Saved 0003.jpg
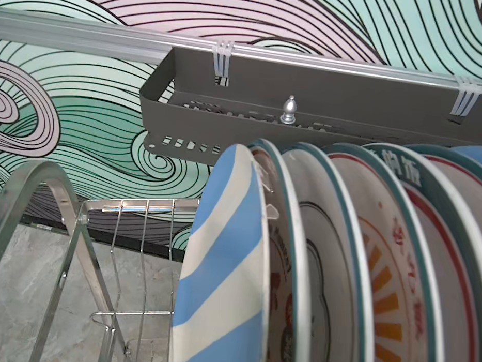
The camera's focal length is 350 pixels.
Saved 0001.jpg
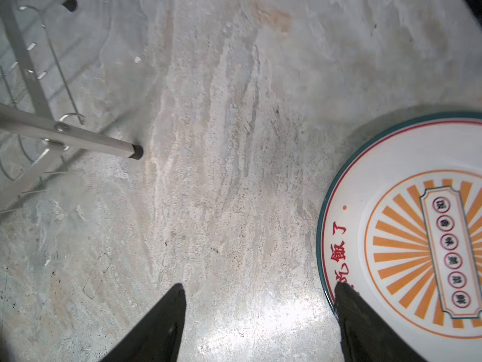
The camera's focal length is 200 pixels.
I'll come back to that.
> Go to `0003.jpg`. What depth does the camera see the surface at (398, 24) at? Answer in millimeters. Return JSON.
{"result_mm": 396}
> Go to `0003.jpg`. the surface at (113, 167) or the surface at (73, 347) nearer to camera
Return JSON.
{"result": "surface at (73, 347)"}
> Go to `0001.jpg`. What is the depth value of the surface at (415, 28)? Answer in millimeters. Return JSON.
{"result_mm": 170}
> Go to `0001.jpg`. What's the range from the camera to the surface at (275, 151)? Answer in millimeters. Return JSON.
{"result_mm": 205}
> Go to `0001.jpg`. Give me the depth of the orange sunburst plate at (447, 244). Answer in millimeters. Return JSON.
{"result_mm": 153}
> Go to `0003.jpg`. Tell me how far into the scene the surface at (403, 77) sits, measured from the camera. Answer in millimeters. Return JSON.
{"result_mm": 401}
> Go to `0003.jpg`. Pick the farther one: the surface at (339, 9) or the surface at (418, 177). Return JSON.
{"result": "surface at (339, 9)"}
